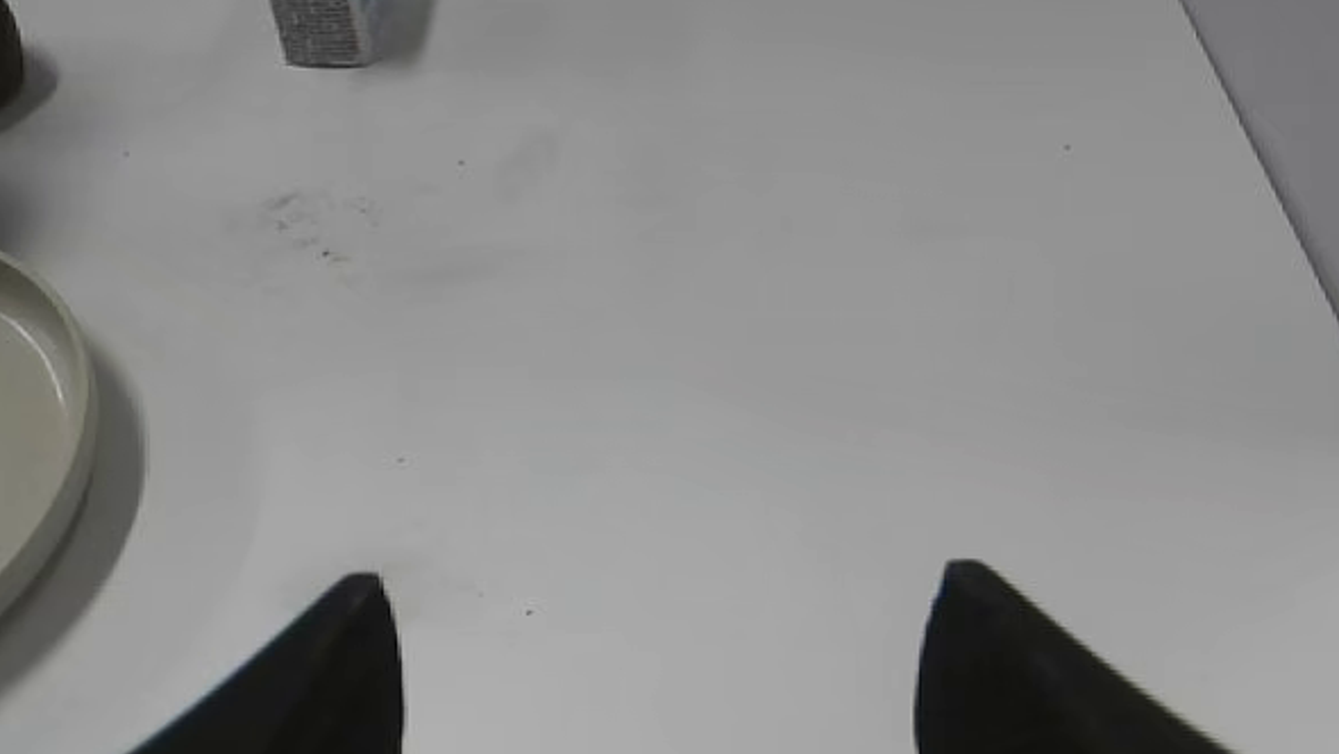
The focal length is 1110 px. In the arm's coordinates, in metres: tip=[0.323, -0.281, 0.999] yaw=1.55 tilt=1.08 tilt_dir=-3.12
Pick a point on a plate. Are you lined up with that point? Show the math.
Plate: at (5, 446)
Where the gripper would land, going straight down: below the picture
Offset right in the picture ~ -0.259 m
Offset up in the picture ~ 0.204 m
Picture right, in the arm's axes = (cos(yaw), sin(yaw)) = (cos(1.55), sin(1.55)) = (0.021, 1.000)
Picture up, in the arm's axes = (-sin(yaw), cos(yaw)) = (-1.000, 0.021)
Move = offset right * picture right + offset up * picture up = -0.259 * (0.021, 1.000) + 0.204 * (-1.000, 0.021) = (-0.209, -0.255) m
Goal = tip + move = (0.323, -0.281) + (-0.209, -0.255) = (0.114, -0.536) m
Length of the move = sqrt((-0.209)**2 + (-0.255)**2) = 0.330 m
Lined up (within 0.02 m)? 0.330 >= 0.02, so no
